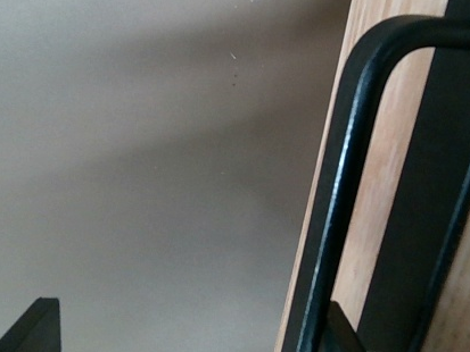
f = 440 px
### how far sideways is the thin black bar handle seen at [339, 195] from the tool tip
Right: 44mm.

